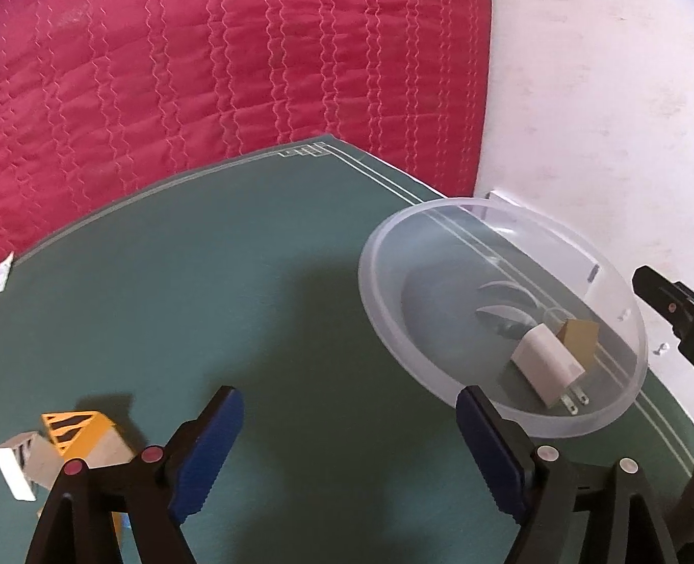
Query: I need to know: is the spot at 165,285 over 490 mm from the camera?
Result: No.
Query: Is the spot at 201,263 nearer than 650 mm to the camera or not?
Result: Yes.
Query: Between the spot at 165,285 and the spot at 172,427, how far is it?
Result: 138 mm.
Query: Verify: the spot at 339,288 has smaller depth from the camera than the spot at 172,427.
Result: No.
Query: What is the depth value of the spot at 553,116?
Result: 582 mm.
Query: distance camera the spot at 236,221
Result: 319 mm.
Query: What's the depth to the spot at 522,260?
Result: 261 mm.
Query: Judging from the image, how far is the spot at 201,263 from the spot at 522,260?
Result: 297 mm.
